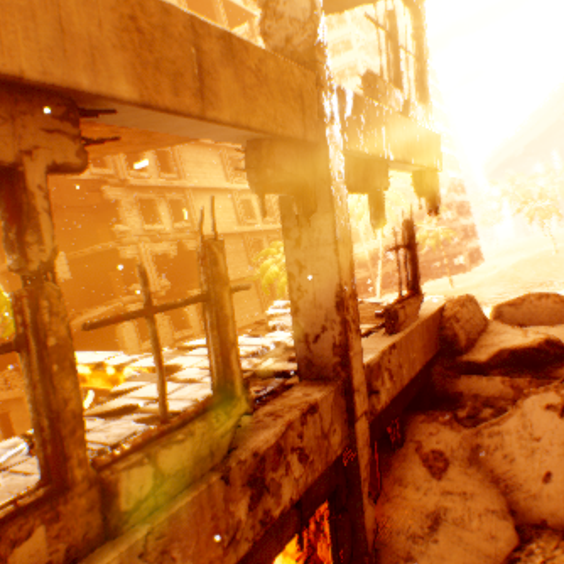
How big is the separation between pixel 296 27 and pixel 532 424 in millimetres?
5315

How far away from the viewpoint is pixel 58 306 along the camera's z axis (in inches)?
109

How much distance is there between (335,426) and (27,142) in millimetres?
3645

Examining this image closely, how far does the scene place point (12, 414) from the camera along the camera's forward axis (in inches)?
1163

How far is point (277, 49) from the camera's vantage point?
5.28 meters

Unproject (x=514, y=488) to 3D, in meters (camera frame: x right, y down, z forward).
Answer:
(2.79, 2.47, 6.19)

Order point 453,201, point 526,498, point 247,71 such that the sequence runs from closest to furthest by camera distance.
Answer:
point 247,71 < point 526,498 < point 453,201

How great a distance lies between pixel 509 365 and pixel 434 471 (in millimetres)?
2501

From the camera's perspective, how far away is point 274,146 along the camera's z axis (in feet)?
15.2

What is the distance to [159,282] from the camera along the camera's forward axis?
3070 centimetres

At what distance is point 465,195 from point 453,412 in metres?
67.3

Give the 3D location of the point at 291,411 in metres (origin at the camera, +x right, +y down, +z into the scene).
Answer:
(0.10, 1.11, 4.65)

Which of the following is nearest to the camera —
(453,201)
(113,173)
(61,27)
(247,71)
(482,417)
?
(61,27)

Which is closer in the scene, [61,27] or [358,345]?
[61,27]

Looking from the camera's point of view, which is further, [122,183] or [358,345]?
[122,183]

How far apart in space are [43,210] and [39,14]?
2.95ft

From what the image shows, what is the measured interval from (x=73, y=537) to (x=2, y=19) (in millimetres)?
2433

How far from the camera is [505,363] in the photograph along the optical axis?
27.2 ft

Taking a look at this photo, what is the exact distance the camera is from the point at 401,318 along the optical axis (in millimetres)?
7383

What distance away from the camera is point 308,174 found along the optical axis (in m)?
5.14

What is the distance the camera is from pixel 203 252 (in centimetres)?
388

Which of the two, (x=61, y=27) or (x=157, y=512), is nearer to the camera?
(x=61, y=27)

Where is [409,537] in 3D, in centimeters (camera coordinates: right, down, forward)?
(147, 291, 602)
